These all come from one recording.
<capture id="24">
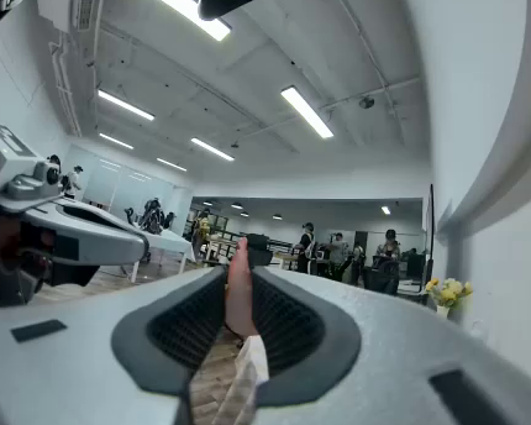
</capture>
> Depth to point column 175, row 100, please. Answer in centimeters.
342
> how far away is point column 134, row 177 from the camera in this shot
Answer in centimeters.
513
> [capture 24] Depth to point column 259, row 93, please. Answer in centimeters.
279
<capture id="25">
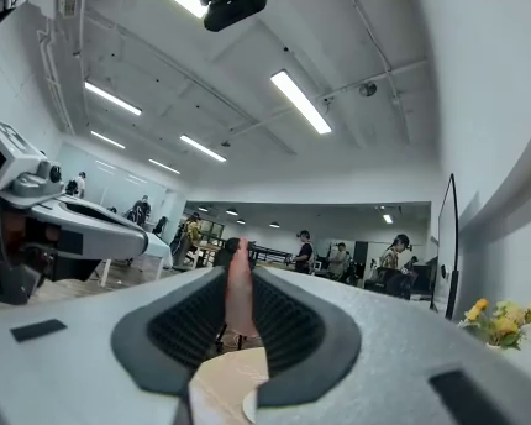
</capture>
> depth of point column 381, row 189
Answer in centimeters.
286
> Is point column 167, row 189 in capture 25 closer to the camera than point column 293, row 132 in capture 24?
no
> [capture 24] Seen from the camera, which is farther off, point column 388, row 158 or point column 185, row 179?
point column 185, row 179
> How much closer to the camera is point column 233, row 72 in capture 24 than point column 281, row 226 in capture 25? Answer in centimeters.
336
